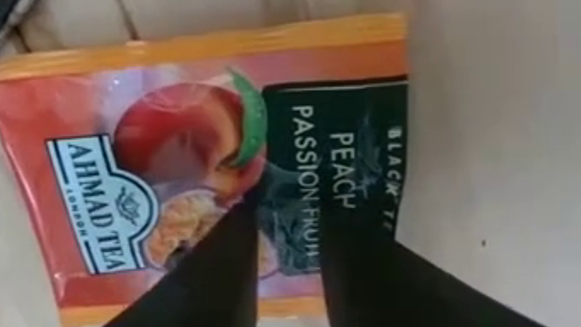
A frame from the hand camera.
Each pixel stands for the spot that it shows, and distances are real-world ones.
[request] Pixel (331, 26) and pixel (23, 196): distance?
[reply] Best guess: 6.2 centimeters.
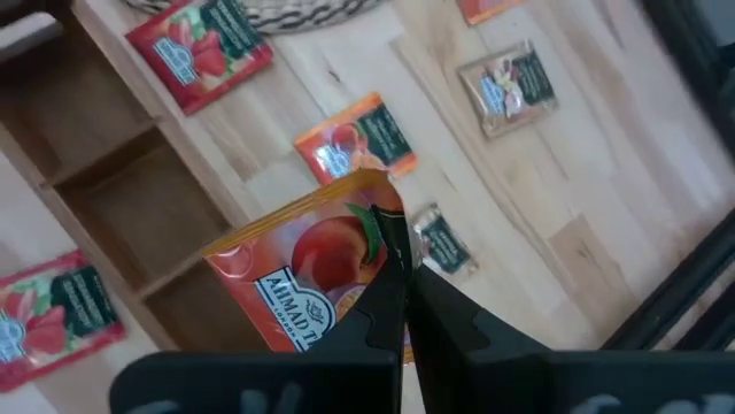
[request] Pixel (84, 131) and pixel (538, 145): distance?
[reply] Best guess: 34.1 centimeters.
